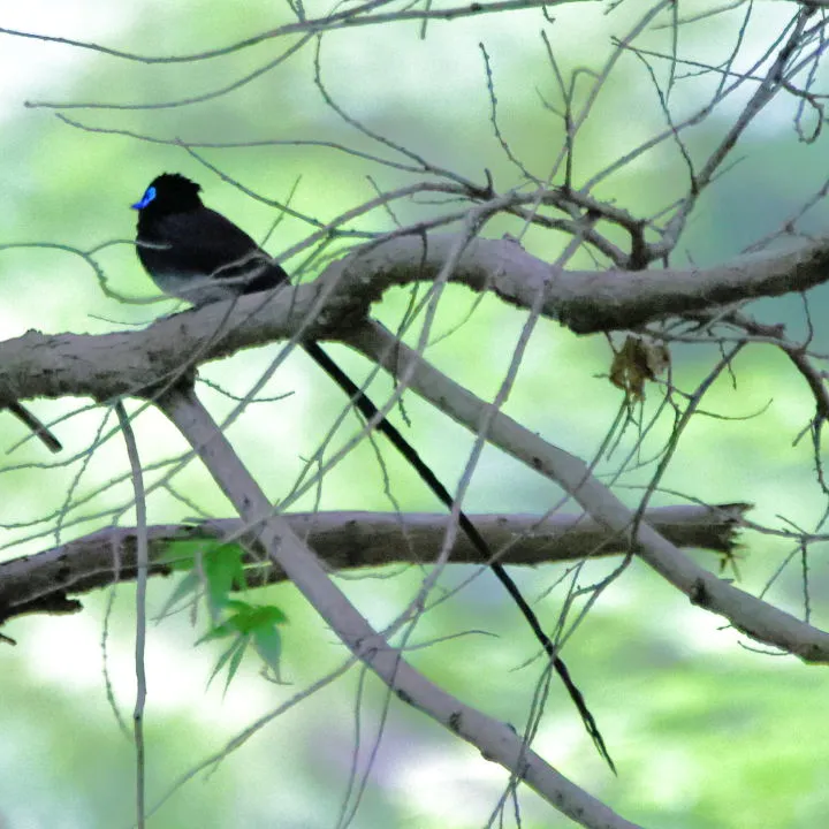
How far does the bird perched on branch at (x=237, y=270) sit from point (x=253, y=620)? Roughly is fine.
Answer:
0.41 m
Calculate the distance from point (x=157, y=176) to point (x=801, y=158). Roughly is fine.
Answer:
0.43 m
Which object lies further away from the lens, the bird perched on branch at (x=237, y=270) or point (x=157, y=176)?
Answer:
Point (x=157, y=176)
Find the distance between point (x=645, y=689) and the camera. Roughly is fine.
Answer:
1.15 m
